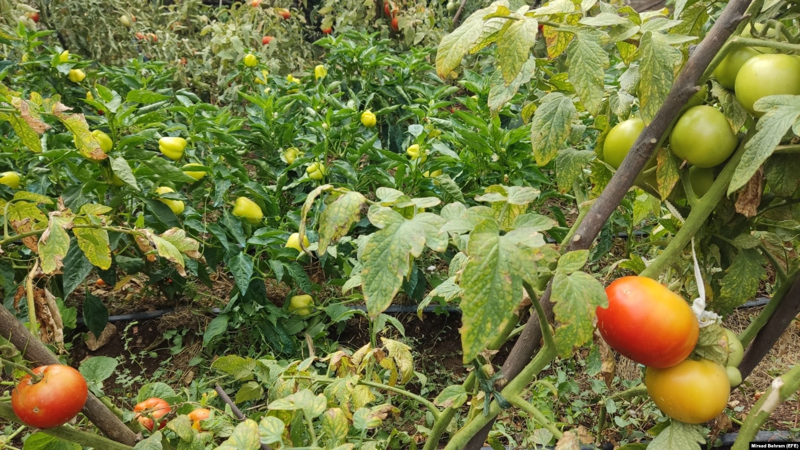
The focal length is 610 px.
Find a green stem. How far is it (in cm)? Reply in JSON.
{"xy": [698, 215], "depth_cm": 57.4}
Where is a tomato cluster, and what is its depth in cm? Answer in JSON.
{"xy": [667, 348], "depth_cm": 52.3}
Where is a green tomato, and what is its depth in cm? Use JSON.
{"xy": [703, 137], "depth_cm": 54.8}
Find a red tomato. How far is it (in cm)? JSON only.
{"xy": [647, 322], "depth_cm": 50.9}
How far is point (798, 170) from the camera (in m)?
0.563
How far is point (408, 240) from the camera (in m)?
0.472
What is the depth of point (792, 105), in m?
0.476
